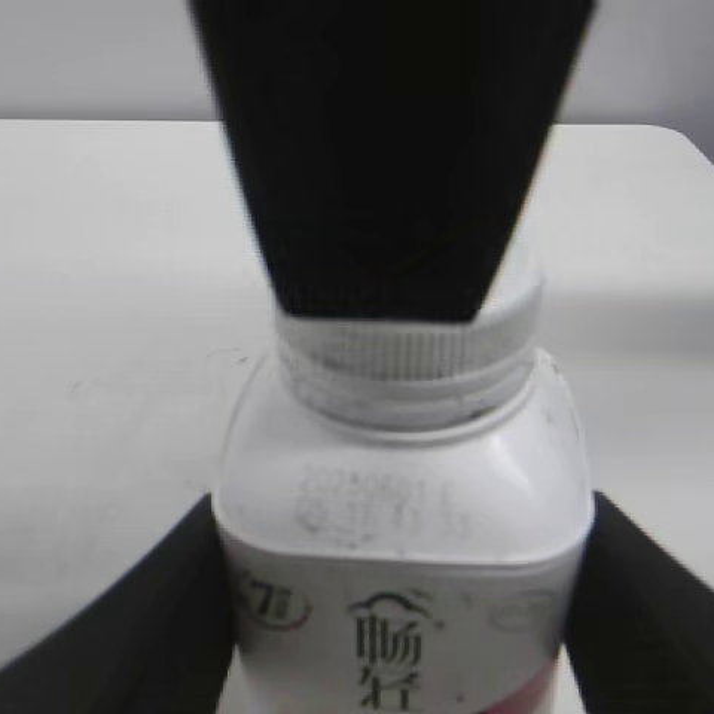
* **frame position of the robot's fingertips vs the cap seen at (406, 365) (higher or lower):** lower
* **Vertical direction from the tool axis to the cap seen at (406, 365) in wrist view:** up
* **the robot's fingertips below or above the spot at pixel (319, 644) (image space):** above
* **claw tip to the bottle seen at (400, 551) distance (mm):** 25
